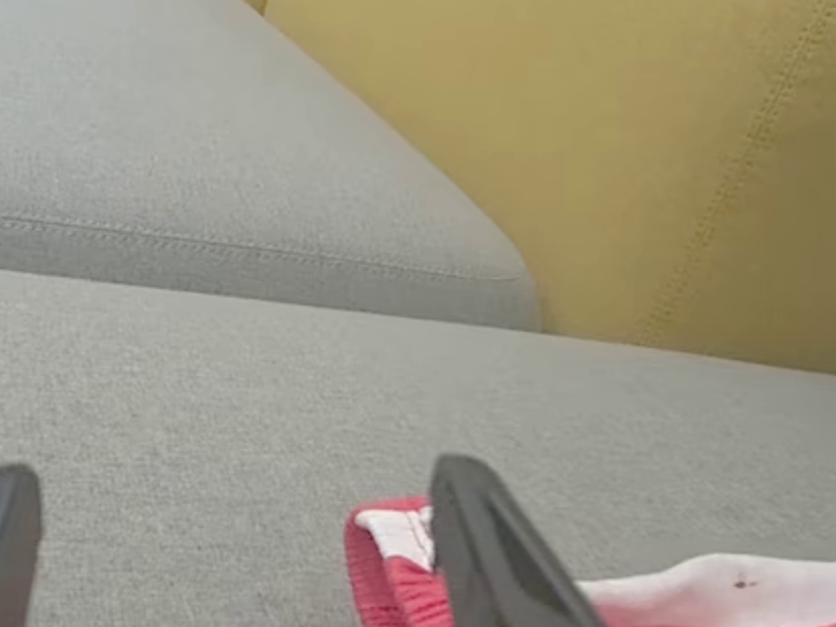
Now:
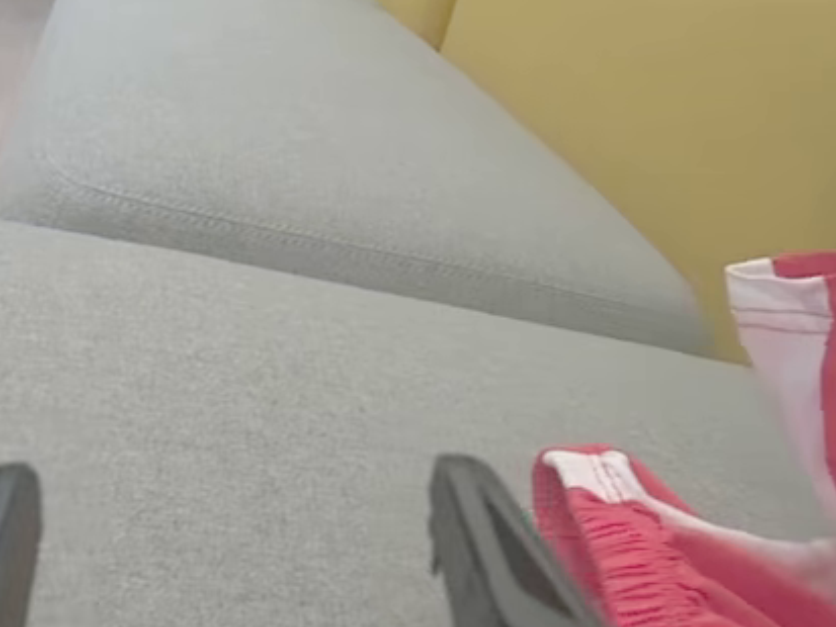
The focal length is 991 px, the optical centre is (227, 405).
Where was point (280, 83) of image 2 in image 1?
[84, 60]
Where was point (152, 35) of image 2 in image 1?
out of view
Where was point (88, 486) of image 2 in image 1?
out of view
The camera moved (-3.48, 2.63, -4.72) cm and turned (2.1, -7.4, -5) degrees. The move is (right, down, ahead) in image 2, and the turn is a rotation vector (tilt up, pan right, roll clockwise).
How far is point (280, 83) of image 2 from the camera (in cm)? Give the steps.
Same point in image 1: (84, 60)
Lens distortion: small
With the camera's turn undone = (84, 60) rotated by (-2.1, 7.4, 5) degrees = (242, 98)
Disparity in x = 242 - 280 = -38 px
Pixels from centre = 242 - 227 = 15 px
Depth = (focal length * move right - pixels from centre * move ahead) / disparity = (991 * (-3.48) - 15 * (-4.72)) / (-38) = (-3448.68 - (-70.8)) / (-38) = -3377.88 / (-38) = 88.9 cm
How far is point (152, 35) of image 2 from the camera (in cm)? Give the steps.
Same point in image 1: out of view, so can't triangulate
Depth by eye ≈ 96.2 cm
